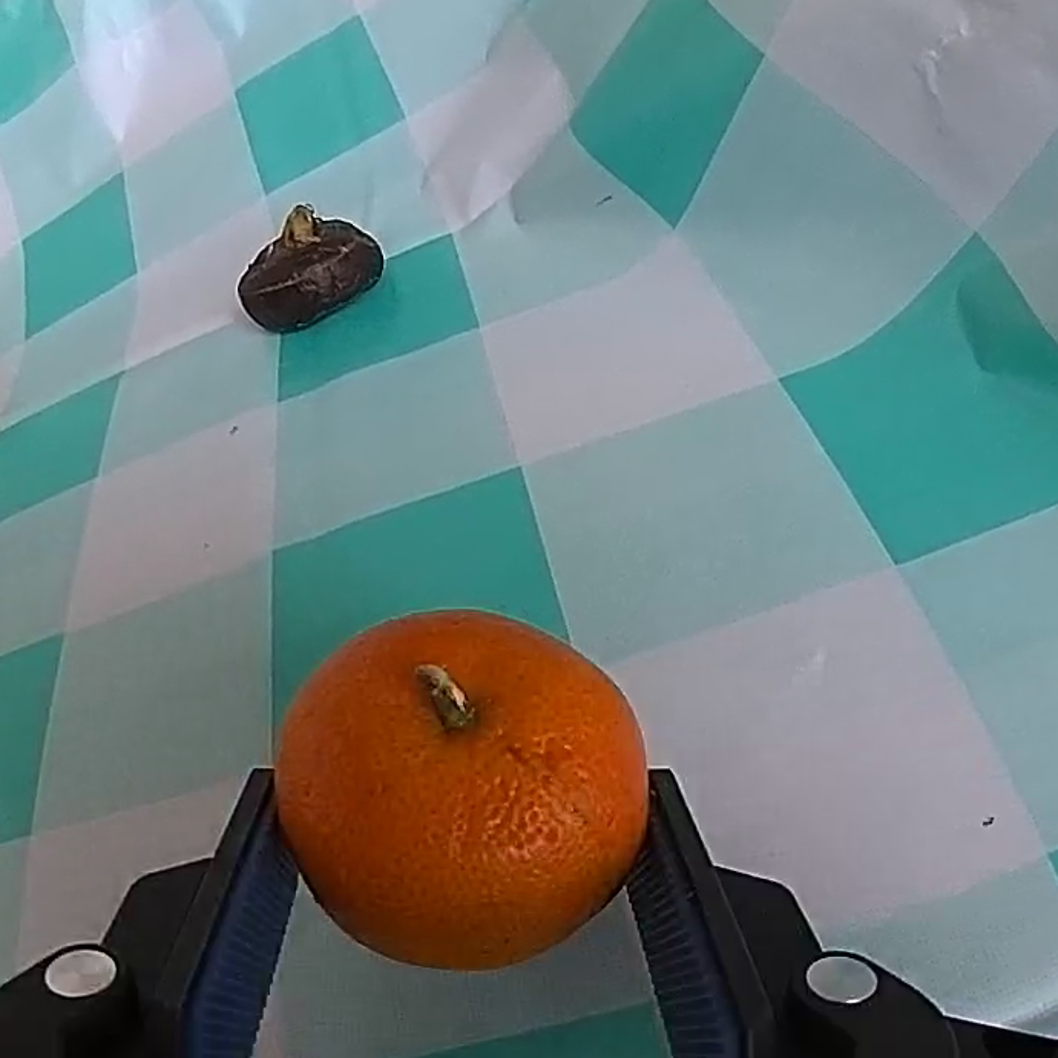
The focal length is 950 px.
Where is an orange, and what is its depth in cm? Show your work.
Location: (457, 768)
Opposite edges: (276, 790), (646, 790)
Apparent size = 646 - 276 = 370 px
True size ≈ 4.2 cm
Distance from the camera = focal length · true size / apparent size = 950 · 4.2 / 370 = 10.8 cm
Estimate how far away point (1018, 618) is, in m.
0.135
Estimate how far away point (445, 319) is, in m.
0.247
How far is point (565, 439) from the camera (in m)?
0.200
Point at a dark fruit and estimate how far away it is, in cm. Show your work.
Location: (321, 264)
Opposite edges: (269, 330), (350, 224)
Apparent size = √((350 - 269)² + (330 - 224)²) = 133 px
True size ≈ 3.9 cm
Distance from the camera = focal length · true size / apparent size = 950 · 3.9 / 133 = 27.9 cm
